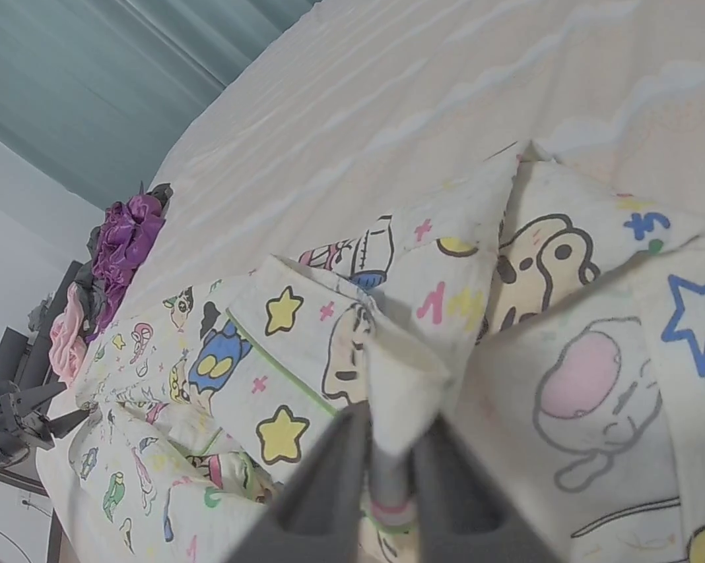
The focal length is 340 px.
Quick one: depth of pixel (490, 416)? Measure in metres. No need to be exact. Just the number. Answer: 0.10
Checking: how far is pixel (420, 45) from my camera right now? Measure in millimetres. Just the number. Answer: 244
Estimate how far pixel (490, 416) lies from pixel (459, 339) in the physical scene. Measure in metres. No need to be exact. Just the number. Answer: 0.03
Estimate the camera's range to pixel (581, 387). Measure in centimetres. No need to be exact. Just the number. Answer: 8
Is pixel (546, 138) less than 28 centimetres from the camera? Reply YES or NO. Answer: YES.
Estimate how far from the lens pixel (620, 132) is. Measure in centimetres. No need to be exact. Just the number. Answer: 10
